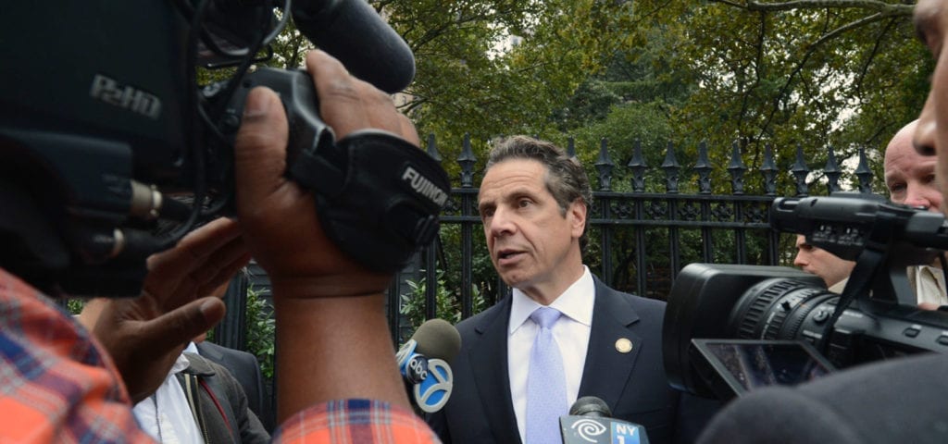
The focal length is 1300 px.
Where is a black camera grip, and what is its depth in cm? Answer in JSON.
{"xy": [355, 176], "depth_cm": 82.9}
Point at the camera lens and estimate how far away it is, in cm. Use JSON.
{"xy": [779, 310], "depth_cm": 110.3}
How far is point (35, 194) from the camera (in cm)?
74.0
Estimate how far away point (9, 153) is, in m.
0.718
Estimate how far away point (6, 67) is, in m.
0.712
